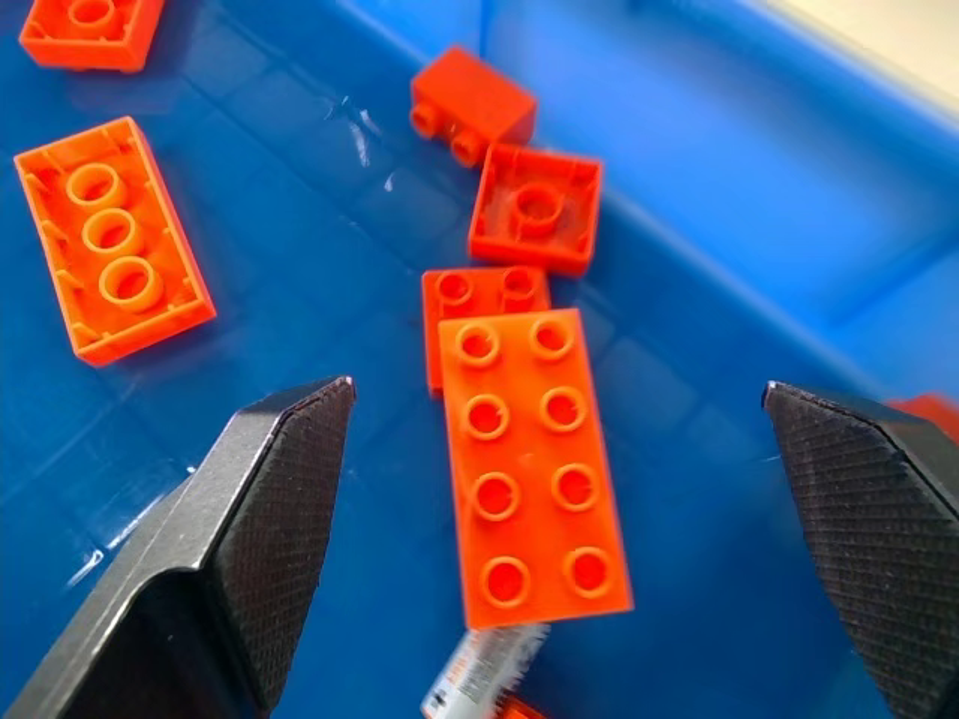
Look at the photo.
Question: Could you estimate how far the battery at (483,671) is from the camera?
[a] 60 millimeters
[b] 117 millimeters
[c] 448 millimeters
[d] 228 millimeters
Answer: [b]

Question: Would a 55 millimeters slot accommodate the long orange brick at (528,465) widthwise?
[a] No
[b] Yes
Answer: [b]

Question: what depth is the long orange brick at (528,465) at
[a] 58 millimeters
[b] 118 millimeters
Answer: [b]

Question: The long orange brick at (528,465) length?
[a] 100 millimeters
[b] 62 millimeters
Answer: [b]

